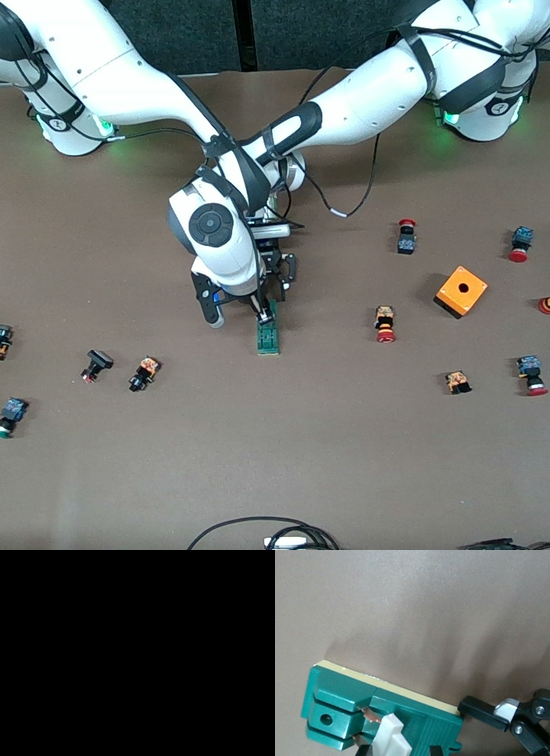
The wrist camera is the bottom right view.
Need to know the nearer one: the white lever at (391, 744) or point (335, 588).
A: point (335, 588)
B: the white lever at (391, 744)
B
For point (524, 735) and point (340, 642), which is farther from the camera?
A: point (524, 735)
B: point (340, 642)
B
distance camera point (549, 616)
A: 112 mm
B: 69 mm
C: 182 mm
C
Tell me the distance from the viewpoint to point (423, 600).
A: 190 mm
B: 290 mm
A
What's the depth to point (515, 709)?
A: 85 mm
B: 119 mm
C: 167 mm
C
Estimate the camera's range to point (523, 604).
A: 182 mm
B: 100 mm
A
The white lever at (391, 744) and point (515, 709): distance?
A: 51 mm
B: 19 mm
C: 84 mm
D: 32 mm
C
